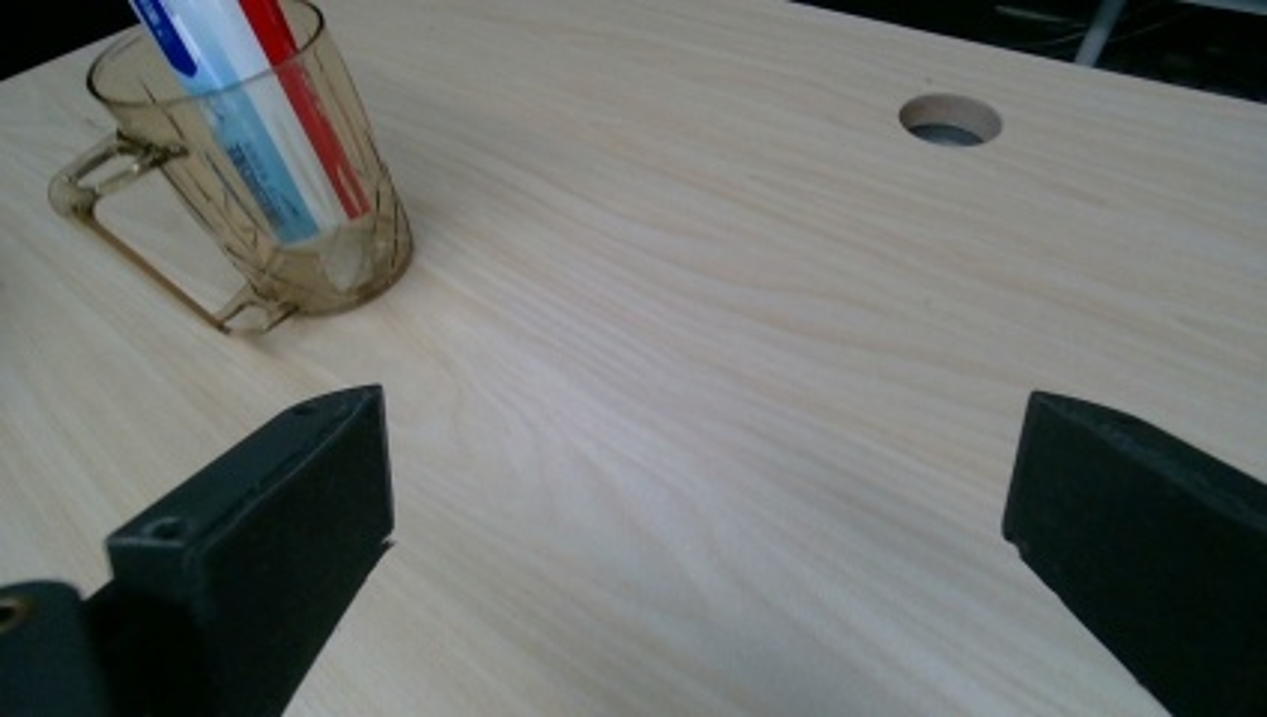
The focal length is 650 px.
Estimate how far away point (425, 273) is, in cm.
28.7
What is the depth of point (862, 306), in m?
0.255
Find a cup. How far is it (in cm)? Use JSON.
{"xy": [318, 273], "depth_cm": 25.8}
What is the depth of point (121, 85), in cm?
21.9
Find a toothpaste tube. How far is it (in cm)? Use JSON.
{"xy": [288, 189], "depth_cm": 23.0}
